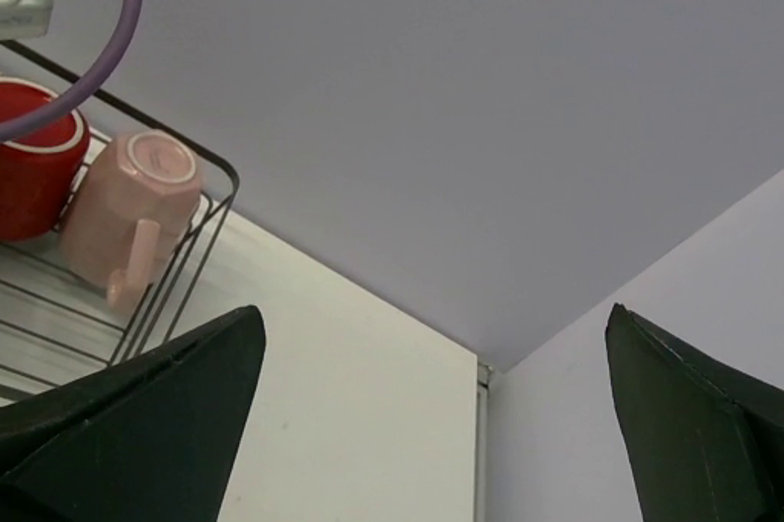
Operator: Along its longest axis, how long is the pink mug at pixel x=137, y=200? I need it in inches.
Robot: 5.0 in
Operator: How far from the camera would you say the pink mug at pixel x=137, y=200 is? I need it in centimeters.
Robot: 41.7 cm
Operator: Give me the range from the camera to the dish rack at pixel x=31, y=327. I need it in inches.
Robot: 17.0 in
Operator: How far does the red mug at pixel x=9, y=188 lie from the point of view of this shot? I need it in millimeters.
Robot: 403 mm
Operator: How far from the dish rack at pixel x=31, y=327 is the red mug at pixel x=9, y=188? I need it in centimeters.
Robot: 10.2 cm
